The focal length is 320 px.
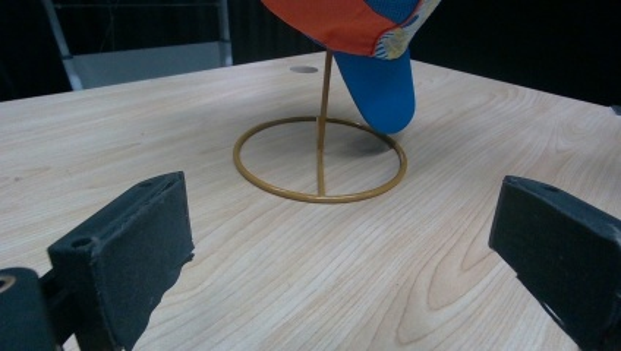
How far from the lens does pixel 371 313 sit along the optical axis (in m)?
0.161

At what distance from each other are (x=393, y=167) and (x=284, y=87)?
0.809ft

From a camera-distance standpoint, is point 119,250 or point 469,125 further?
point 469,125

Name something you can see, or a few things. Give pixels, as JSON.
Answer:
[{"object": "gold wire stand", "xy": [320, 155]}]

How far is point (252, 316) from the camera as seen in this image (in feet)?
0.516

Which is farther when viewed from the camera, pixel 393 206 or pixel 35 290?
pixel 393 206

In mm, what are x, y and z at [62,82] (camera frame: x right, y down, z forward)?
(-1210, -456, 1536)

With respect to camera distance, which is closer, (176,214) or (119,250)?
(119,250)

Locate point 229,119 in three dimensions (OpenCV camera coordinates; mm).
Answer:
(-93, -65, 363)

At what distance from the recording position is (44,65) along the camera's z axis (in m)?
1.497

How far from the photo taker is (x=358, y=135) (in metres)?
0.342

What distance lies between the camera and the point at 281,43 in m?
2.621

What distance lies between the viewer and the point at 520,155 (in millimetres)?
322

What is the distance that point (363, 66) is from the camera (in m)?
0.240

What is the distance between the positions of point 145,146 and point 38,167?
0.267ft

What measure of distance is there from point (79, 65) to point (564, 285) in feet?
5.930

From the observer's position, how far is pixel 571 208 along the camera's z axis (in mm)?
70
